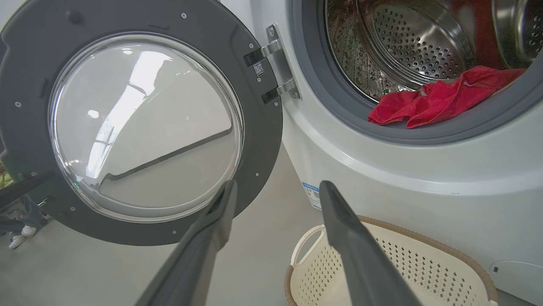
Distance, point (x=173, y=184) to point (x=490, y=147) (centimeters)? Reply in plain English.
It's about 46.3 cm.
At which pixel can you see the steel drum, and how far away, in centimeters? Not visible? Then just say 'n/a'.
(x=415, y=46), 50.5 cm
